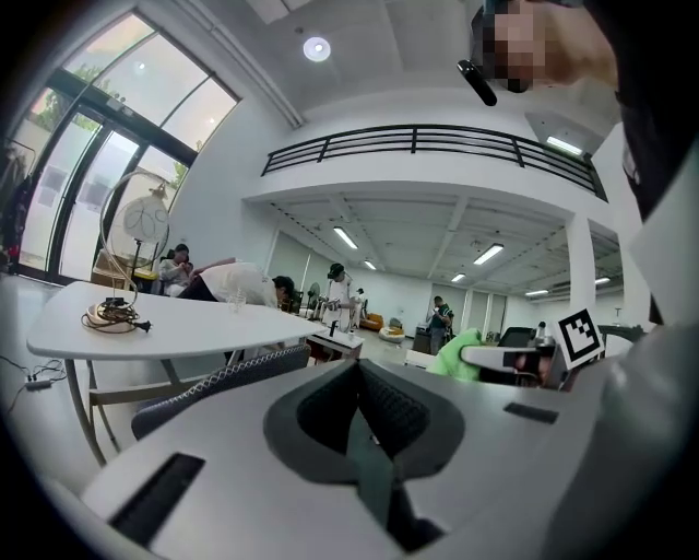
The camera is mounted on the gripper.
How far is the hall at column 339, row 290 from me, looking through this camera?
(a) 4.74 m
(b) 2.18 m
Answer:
(b) 2.18 m
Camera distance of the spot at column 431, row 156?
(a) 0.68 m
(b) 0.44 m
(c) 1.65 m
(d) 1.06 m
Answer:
(c) 1.65 m
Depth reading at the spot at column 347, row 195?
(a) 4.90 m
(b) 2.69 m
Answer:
(b) 2.69 m
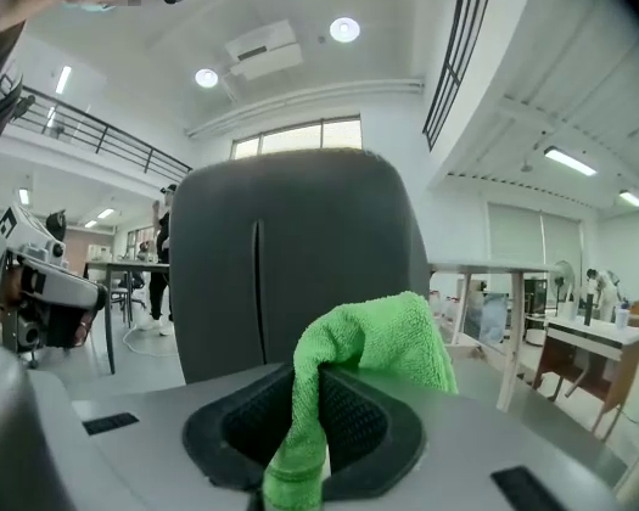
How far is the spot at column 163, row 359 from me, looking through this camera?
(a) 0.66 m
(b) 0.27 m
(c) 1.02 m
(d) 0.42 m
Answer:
(c) 1.02 m
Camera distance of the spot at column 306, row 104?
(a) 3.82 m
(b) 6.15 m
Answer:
(a) 3.82 m
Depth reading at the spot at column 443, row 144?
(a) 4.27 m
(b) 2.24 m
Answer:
(b) 2.24 m
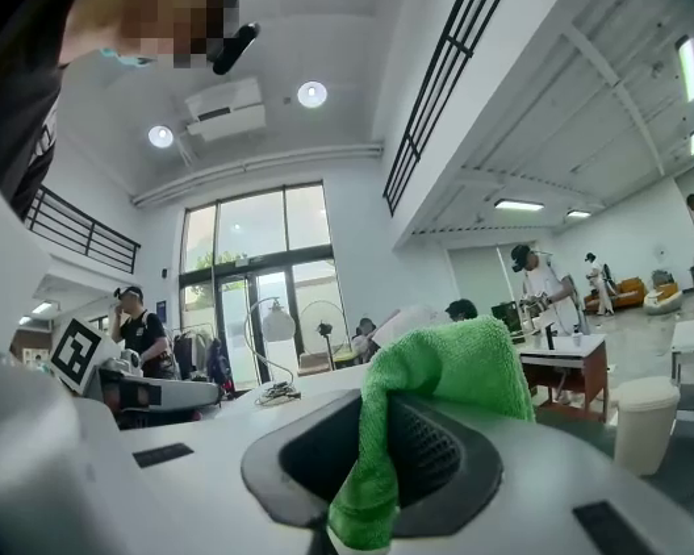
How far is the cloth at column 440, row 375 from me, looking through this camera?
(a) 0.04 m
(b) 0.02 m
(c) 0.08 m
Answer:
(c) 0.08 m
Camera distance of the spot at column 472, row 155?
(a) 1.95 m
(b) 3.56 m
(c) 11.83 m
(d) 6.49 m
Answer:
(a) 1.95 m
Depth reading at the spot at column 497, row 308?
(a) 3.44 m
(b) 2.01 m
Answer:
(a) 3.44 m
